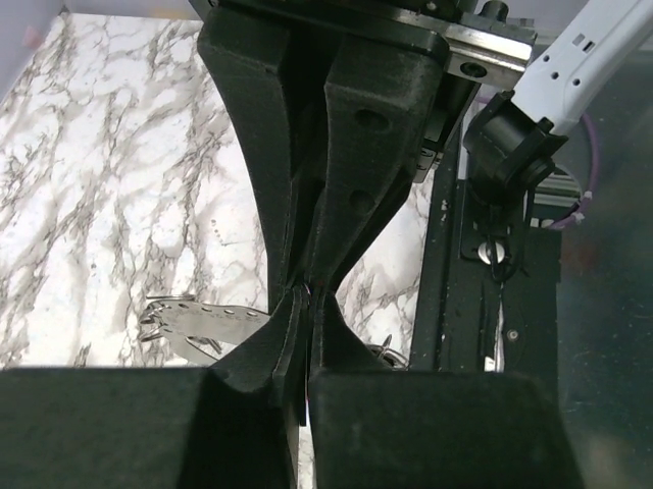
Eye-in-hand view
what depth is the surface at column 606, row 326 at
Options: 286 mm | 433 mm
433 mm
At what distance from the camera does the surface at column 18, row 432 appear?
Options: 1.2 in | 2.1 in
1.2 in
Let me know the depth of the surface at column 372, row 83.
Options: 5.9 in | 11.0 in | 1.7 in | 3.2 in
3.2 in
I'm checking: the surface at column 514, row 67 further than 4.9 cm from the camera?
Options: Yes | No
Yes
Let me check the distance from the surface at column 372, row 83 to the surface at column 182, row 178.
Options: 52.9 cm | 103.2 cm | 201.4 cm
52.9 cm
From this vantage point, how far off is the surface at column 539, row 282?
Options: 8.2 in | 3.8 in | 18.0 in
18.0 in
